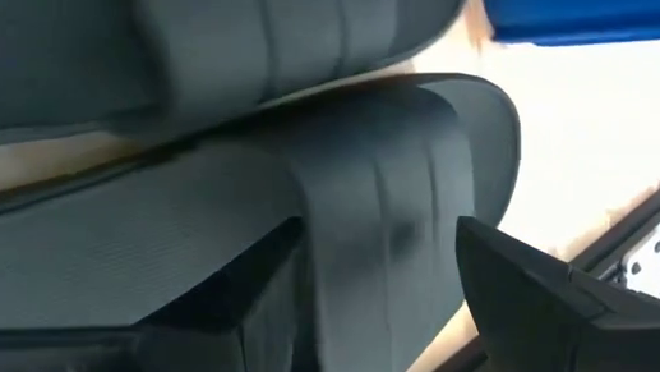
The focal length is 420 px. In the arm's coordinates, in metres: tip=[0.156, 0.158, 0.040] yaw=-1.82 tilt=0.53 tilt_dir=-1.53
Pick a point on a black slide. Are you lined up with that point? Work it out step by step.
Black slide: at (367, 216)
Spot straight below the gripper: (379, 227)
Offset right in the image ≈ -0.004 m
Offset up in the image ≈ 0.003 m
Image right, in the arm's axes = (cos(yaw), sin(yaw)) = (cos(-1.82), sin(-1.82)) = (-0.247, -0.969)
Image up, in the arm's axes = (-sin(yaw), cos(yaw)) = (0.969, -0.247)
Move = offset right · image right + offset up · image up = -0.004 · (-0.247, -0.969) + 0.003 · (0.969, -0.247) = (0.004, 0.003) m
Target = tip + move = (0.156, 0.158) + (0.004, 0.003) = (0.160, 0.161) m
Length of the move = √(0.004² + 0.003²) = 0.005 m
Lined up (within 0.02 m)? 0.005 < 0.02, so yes
